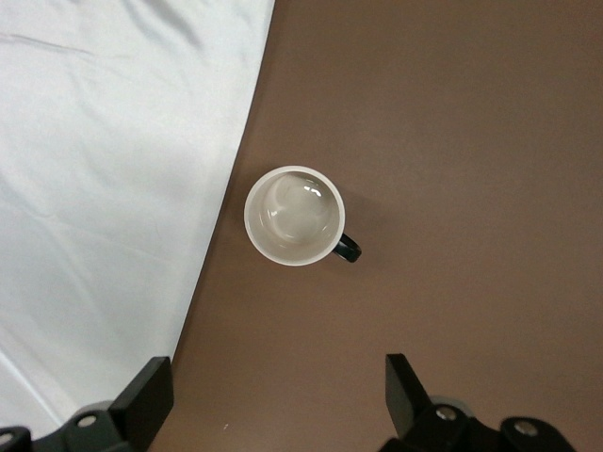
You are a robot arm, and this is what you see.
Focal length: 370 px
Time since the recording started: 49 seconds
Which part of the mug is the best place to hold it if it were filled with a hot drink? Handle
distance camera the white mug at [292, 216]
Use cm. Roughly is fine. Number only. 42
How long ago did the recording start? The recording started 49 seconds ago.
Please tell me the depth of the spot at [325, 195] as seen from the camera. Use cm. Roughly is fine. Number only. 42
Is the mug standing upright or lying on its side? Standing upright
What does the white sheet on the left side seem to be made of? Fabric
